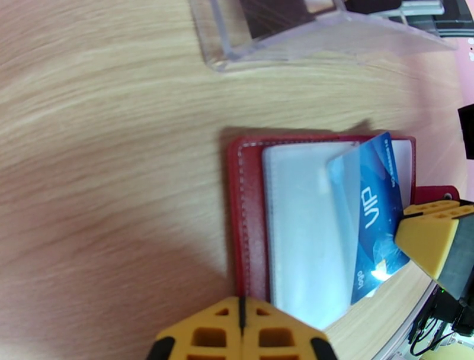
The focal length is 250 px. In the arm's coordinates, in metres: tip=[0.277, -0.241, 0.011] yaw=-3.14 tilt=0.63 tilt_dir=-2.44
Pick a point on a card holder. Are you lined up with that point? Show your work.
Card holder: pixel (250, 207)
Spot straight below the gripper: (238, 302)
Gap right in the picture ≈ 0.001 m
Gap up in the picture ≈ 0.041 m
Picture right, in the arm's axes = (cos(yaw), sin(yaw)) = (cos(-3.14), sin(-3.14)) = (-1.000, -0.002)
Picture up, in the arm's axes = (-sin(yaw), cos(yaw)) = (0.002, -1.000)
Move = gap right × picture right + gap up × picture up = 0.001 × (-1.000, -0.002) + 0.041 × (0.002, -1.000) = (-0.001, -0.041) m
Goal = tip + move = (0.277, -0.241) + (-0.001, -0.041) = (0.276, -0.282) m
Distance to move = √((-0.001)² + (-0.041)²) = 0.041 m
Lined up (within 0.02 m)? 0.041 ≥ 0.02, so no
